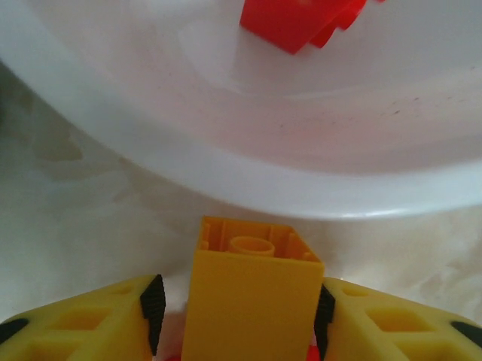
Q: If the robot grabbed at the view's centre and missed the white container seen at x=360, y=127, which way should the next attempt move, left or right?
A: right
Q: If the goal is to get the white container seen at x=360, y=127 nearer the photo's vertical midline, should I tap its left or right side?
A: right
